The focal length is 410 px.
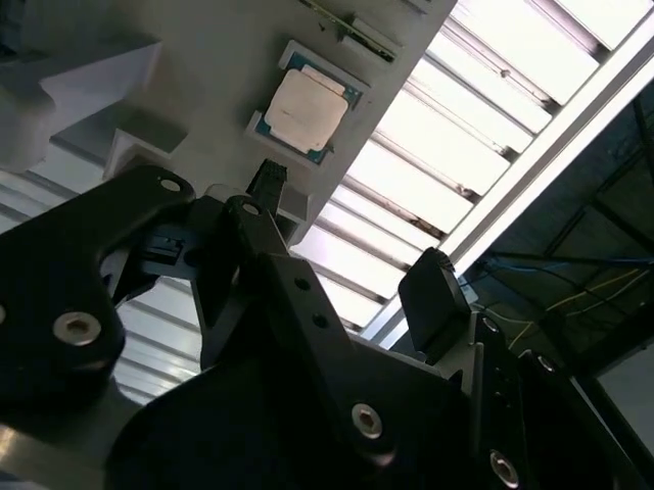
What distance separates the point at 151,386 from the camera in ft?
1.384

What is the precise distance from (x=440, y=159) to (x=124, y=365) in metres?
0.359

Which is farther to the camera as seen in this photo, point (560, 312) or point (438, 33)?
point (560, 312)

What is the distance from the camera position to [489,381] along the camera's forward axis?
90 millimetres

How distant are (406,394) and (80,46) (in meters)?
0.278

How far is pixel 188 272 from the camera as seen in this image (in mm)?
107

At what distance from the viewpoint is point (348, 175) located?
29.7 centimetres

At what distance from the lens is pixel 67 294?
0.212 ft

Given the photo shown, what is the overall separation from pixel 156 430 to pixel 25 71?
0.484 ft

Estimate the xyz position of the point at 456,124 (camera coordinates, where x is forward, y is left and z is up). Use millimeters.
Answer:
(279, -91, 82)

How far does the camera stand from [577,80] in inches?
10.43

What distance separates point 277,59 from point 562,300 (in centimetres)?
144.0

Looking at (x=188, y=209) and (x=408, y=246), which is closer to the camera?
(x=188, y=209)

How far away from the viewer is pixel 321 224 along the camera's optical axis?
32.0 centimetres

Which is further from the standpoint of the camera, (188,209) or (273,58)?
(273,58)

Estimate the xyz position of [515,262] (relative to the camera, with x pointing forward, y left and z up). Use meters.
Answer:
(1.245, -0.587, -0.064)

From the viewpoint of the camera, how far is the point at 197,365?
1.332ft

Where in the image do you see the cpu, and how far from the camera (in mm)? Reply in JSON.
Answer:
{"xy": [305, 107], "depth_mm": 251}
